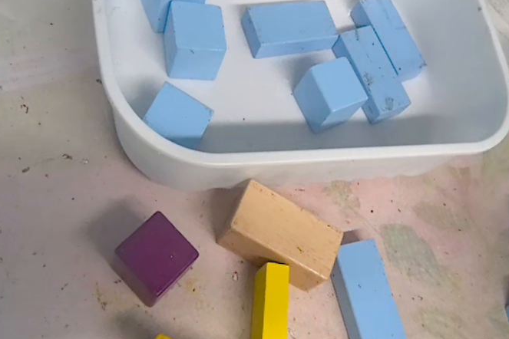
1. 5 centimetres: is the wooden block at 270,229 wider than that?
No.
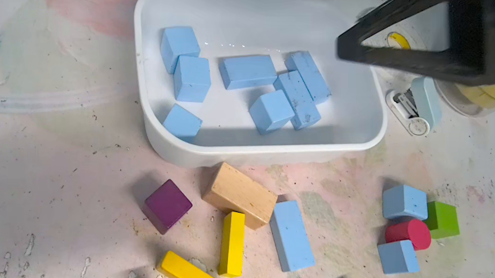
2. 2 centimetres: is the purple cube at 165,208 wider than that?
Yes.
